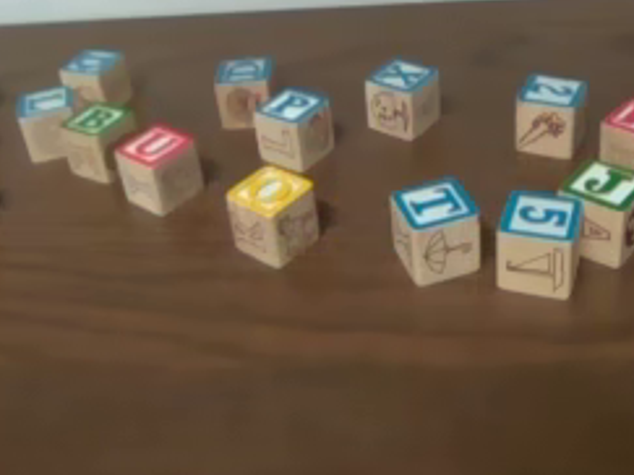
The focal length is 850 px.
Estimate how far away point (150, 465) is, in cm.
29.5
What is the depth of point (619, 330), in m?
0.324
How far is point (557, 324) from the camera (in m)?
0.329
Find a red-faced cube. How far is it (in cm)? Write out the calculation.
Position in the image: (163, 178)
Edge pixels: (143, 135), (178, 205)
Size in the image = √((178 - 143)² + (205 - 135)²) = 78 px
Real size ≈ 3.9 cm
Depth = focal length × real size / size in the image = 850 × 3.9 / 78 = 42.5 cm
